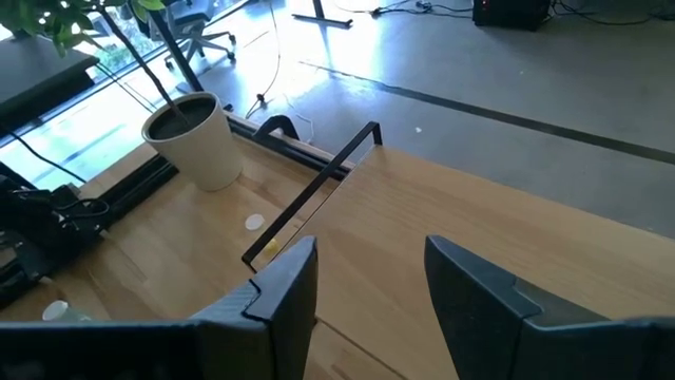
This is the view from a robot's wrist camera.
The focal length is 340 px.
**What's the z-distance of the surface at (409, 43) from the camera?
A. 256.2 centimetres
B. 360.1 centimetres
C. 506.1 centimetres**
A

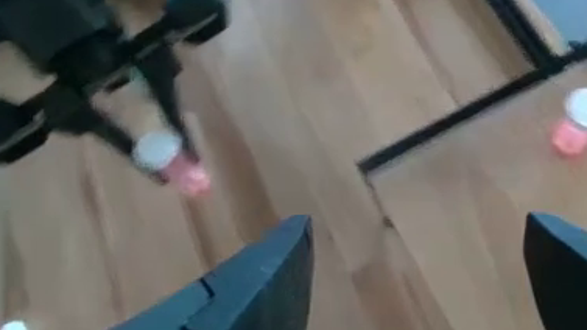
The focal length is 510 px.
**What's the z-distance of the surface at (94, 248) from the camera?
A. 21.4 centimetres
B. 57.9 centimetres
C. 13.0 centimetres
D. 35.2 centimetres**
B

